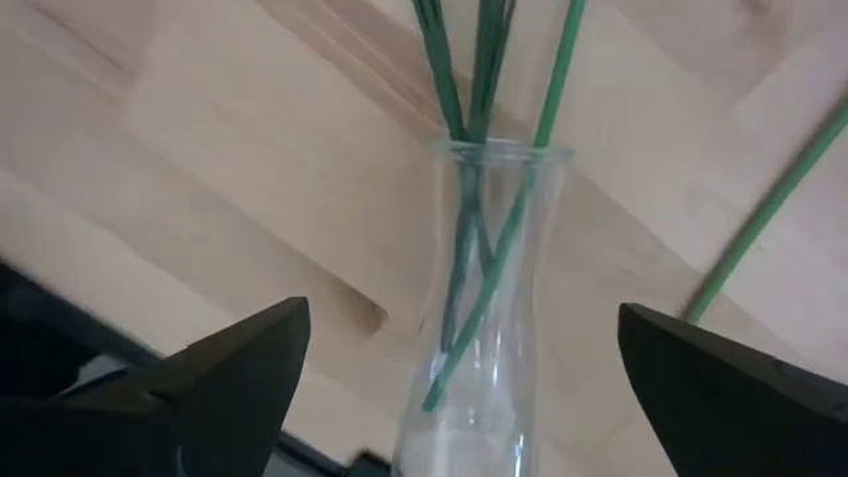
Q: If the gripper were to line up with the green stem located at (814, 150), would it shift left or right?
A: It's right for the green stem located at (814, 150).
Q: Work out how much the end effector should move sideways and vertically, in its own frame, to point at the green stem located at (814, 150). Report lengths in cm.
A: Move 12.7 centimetres to the right and 3.3 centimetres up.
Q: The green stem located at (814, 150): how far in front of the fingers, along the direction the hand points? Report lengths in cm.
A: Still 5.7 centimetres.
